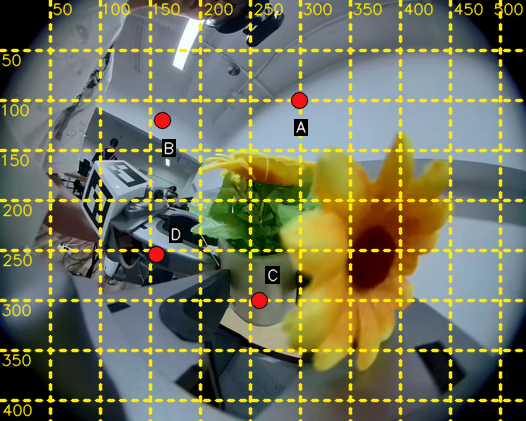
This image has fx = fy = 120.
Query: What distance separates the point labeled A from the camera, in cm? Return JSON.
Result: {"answer_cm": 101.3}
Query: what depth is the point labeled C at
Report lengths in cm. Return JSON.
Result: {"answer_cm": 9.4}
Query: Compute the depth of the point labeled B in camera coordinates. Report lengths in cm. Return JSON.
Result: {"answer_cm": 202.0}
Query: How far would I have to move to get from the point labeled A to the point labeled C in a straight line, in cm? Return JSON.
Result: {"answer_cm": 157.6}
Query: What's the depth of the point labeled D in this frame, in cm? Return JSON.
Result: {"answer_cm": 10.2}
